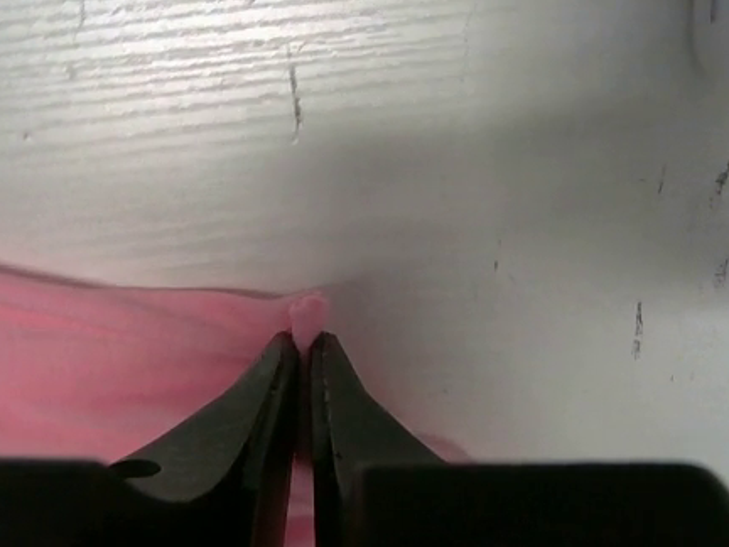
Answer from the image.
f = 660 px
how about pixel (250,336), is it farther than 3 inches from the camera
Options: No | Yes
Yes
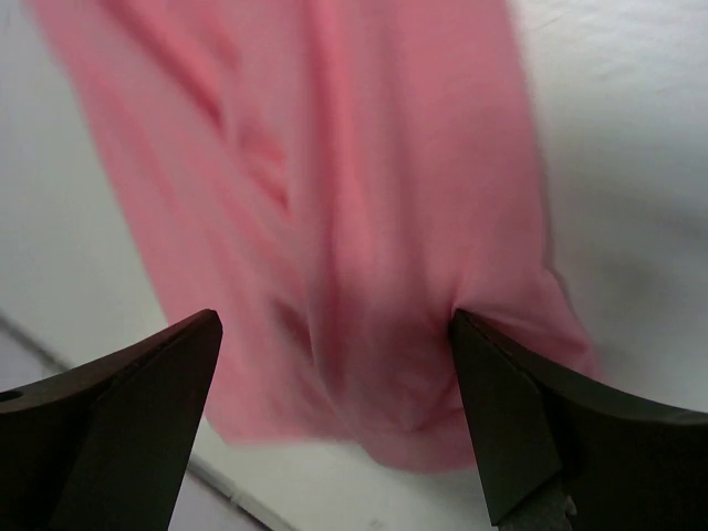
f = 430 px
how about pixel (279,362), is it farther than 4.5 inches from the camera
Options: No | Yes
Yes
